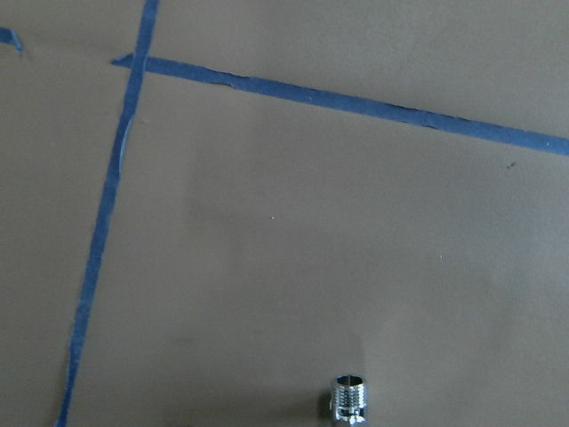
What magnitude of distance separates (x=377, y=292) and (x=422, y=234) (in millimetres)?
46

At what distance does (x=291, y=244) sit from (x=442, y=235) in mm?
94

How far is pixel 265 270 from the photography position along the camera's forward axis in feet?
0.863

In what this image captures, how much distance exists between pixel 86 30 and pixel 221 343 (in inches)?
8.81

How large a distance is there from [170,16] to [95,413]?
0.265 m

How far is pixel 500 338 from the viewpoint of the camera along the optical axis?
0.252m

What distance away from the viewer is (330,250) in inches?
10.23

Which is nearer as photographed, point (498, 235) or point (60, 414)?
point (498, 235)

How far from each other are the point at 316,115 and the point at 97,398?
0.234 metres

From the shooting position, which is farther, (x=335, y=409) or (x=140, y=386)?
(x=140, y=386)

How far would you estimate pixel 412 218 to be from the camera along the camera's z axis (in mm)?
256

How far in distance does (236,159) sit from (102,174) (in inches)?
3.51

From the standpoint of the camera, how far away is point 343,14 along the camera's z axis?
0.849ft

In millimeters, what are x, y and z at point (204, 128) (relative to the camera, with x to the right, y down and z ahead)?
(-53, -54, 265)

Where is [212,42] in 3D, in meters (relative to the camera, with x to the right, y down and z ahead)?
(-0.047, -0.109, 0.265)

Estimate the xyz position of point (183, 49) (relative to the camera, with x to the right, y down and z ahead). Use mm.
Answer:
(-66, -105, 266)

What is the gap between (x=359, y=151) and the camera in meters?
0.258

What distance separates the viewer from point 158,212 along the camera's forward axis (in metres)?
0.268

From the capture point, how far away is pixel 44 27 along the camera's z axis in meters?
0.273

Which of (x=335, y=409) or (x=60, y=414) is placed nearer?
(x=335, y=409)

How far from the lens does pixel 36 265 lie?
274 mm
